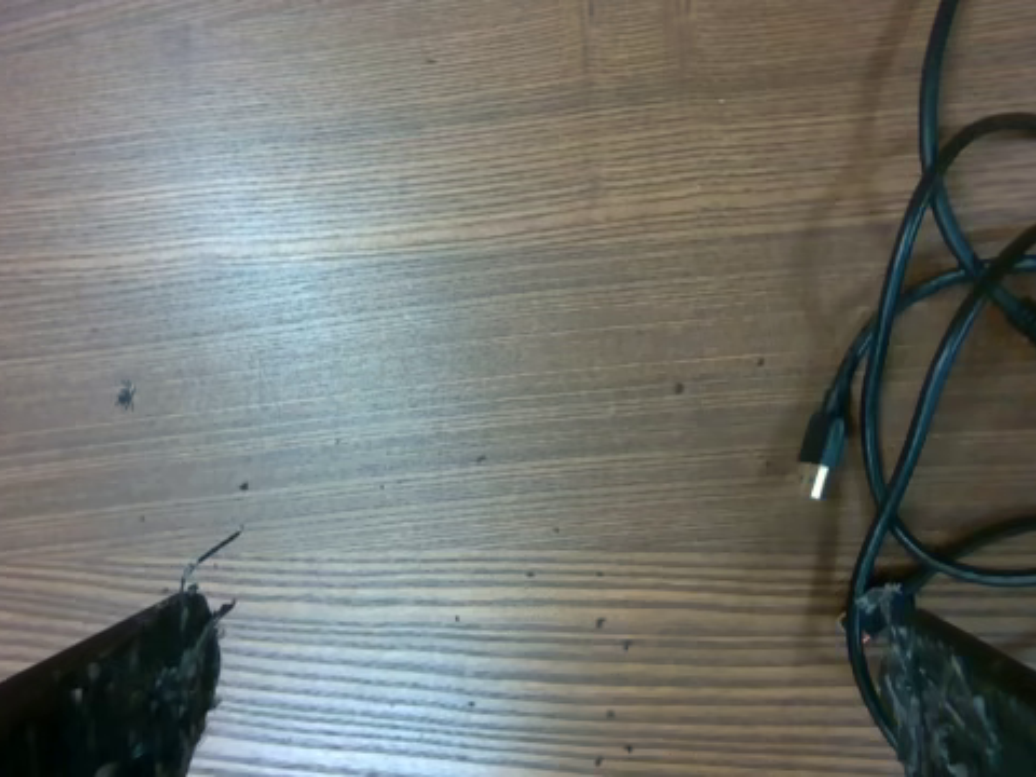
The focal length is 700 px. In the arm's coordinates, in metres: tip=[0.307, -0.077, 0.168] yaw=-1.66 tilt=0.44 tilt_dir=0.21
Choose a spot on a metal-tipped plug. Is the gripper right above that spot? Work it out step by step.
Metal-tipped plug: pixel (821, 458)
Going straight down, the gripper lands at: (620, 462)
Offset right in the image ≈ 0.074 m
Offset up in the image ≈ 0.004 m
Image right, in the arm's axes = (cos(yaw), sin(yaw)) = (cos(-1.66), sin(-1.66)) = (-0.089, -0.996)
Image up, in the arm's axes = (-sin(yaw), cos(yaw)) = (0.996, -0.089)
Move = offset right · image right + offset up · image up = 0.074 · (-0.089, -0.996) + 0.004 · (0.996, -0.089) = (-0.003, -0.074) m
Goal = tip + move = (0.307, -0.077) + (-0.003, -0.074) = (0.304, -0.151) m
Length of the move = √((-0.003)² + (-0.074)²) = 0.074 m
Lined up (within 0.02 m)? 0.074 ≥ 0.02, so no
